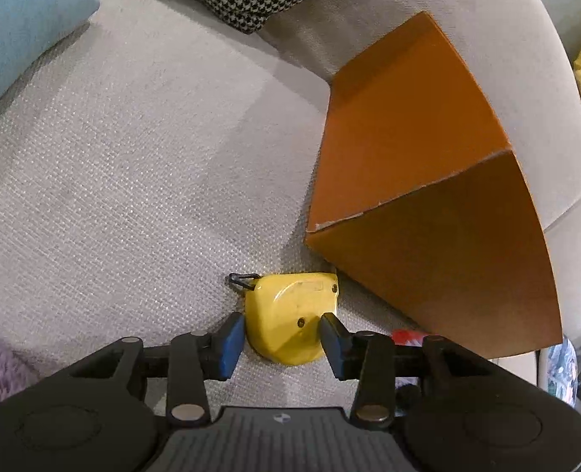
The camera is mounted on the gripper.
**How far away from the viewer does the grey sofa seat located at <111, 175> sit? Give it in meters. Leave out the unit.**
0.137

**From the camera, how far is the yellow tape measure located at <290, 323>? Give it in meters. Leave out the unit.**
0.149

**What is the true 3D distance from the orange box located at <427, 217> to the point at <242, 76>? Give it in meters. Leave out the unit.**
0.154

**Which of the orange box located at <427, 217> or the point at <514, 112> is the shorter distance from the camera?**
orange box located at <427, 217>

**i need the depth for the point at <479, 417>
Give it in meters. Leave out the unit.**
0.050

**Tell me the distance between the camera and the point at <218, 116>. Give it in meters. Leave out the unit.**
0.181

